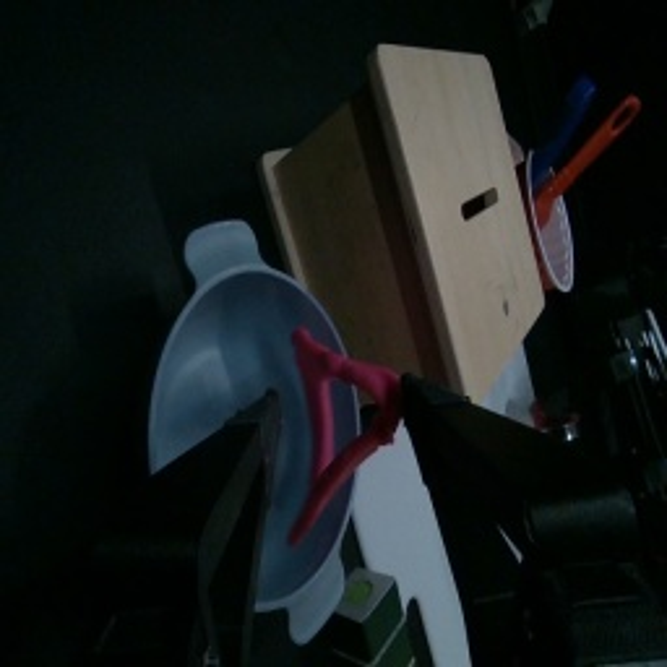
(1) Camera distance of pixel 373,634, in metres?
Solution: 0.235 meters.
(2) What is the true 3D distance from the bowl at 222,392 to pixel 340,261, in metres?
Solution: 0.089 meters.
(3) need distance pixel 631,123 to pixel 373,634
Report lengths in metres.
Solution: 0.814 meters.
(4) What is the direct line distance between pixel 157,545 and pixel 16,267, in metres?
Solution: 0.152 meters.
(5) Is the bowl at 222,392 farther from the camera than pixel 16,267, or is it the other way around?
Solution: The bowl at 222,392.
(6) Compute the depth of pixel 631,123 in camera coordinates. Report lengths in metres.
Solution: 0.718 meters.
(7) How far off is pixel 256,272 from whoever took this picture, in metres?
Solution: 0.193 meters.
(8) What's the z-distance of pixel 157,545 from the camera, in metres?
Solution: 0.070 meters.
